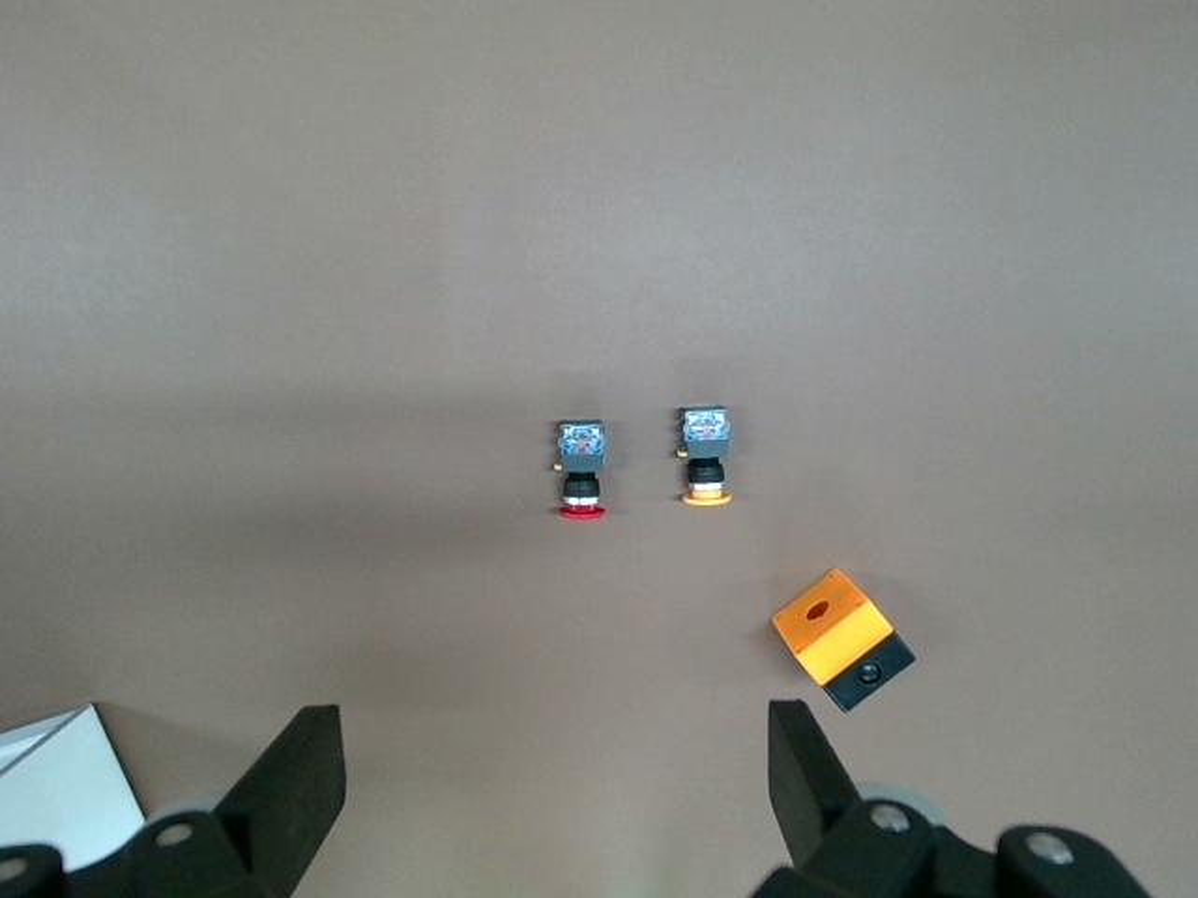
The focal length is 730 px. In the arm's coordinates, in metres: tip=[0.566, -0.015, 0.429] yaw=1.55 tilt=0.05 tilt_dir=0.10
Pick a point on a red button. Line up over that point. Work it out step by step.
Red button: at (583, 466)
Going straight down, the gripper lands at: (580, 443)
Offset right in the image ≈ 0.001 m
Offset up in the image ≈ -0.018 m
Image right, in the arm's axes = (cos(yaw), sin(yaw)) = (cos(1.55), sin(1.55)) = (0.021, 1.000)
Image up, in the arm's axes = (-sin(yaw), cos(yaw)) = (-1.000, 0.021)
Move = offset right × image right + offset up × image up = 0.001 × (0.021, 1.000) + (-0.018) × (-1.000, 0.021) = (0.018, 0.001) m
Goal = tip + move = (0.566, -0.015) + (0.018, 0.001) = (0.584, -0.014) m
Length of the move = √(0.018² + 0.001²) = 0.018 m
Lined up before the move (within 0.02 m)? 0.018 < 0.02, so yes
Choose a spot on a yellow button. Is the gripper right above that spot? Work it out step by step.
Yellow button: at (706, 459)
Going straight down, the gripper lands at: (580, 443)
Offset right in the image ≈ 0.098 m
Offset up in the image ≈ -0.015 m
Image right, in the arm's axes = (cos(yaw), sin(yaw)) = (cos(1.55), sin(1.55)) = (0.021, 1.000)
Image up, in the arm's axes = (-sin(yaw), cos(yaw)) = (-1.000, 0.021)
Move = offset right × image right + offset up × image up = 0.098 × (0.021, 1.000) + (-0.015) × (-1.000, 0.021) = (0.017, 0.098) m
Goal = tip + move = (0.566, -0.015) + (0.017, 0.098) = (0.583, 0.083) m
Length of the move = √(0.017² + 0.098²) = 0.099 m
Lined up (within 0.02 m)? 0.099 ≥ 0.02, so no
